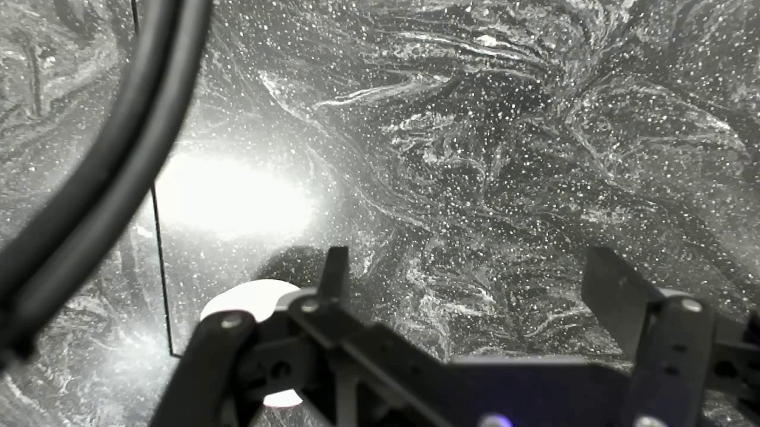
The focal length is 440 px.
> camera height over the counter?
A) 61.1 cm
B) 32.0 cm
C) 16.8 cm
B
